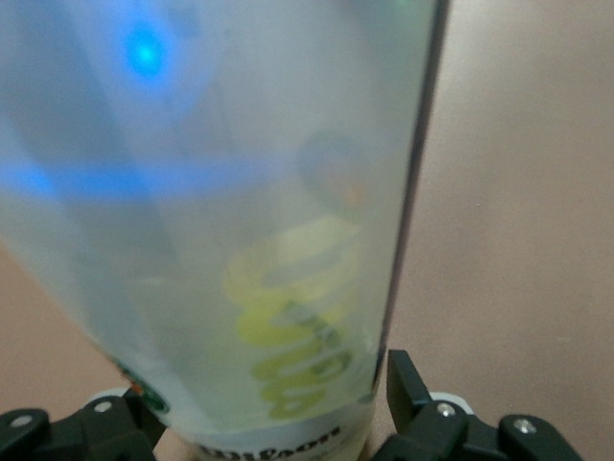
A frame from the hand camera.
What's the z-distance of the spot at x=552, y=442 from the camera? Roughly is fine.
Roughly 4 inches from the viewpoint.
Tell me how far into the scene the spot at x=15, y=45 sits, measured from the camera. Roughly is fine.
It's 3 inches away.
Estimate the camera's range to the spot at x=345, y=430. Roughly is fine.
Depth: 4 inches.
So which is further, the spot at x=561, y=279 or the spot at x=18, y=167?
The farther one is the spot at x=561, y=279.
